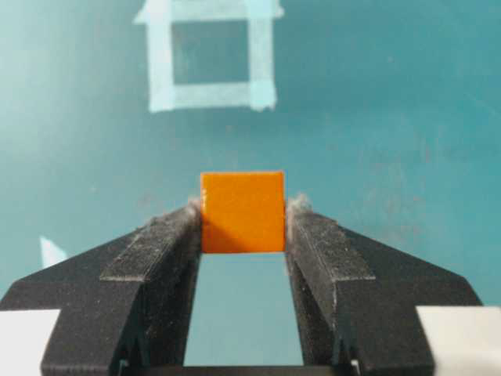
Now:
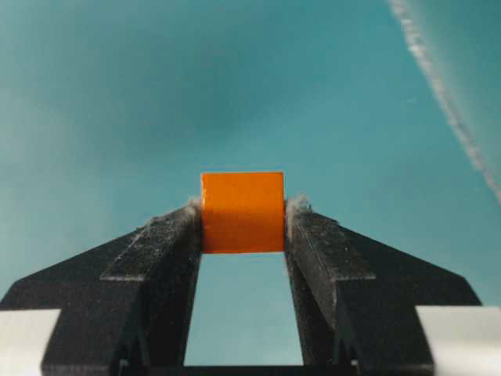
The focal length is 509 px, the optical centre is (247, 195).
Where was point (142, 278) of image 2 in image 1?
on the gripper
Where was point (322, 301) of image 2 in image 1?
on the gripper
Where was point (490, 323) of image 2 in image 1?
on the gripper
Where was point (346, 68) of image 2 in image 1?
out of view
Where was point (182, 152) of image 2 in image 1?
out of view
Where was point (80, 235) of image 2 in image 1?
[437, 144]
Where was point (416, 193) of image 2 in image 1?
out of view
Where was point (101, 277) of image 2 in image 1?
on the gripper
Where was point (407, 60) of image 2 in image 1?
out of view
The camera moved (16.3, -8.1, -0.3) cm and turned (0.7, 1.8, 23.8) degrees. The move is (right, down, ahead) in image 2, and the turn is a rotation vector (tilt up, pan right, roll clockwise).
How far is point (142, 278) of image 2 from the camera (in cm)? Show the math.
In image 1: it moves with the camera, so can't triangulate
Depth ≈ 9.1 cm
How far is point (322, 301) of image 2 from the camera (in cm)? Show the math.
In image 1: it moves with the camera, so can't triangulate
Depth ≈ 10.4 cm
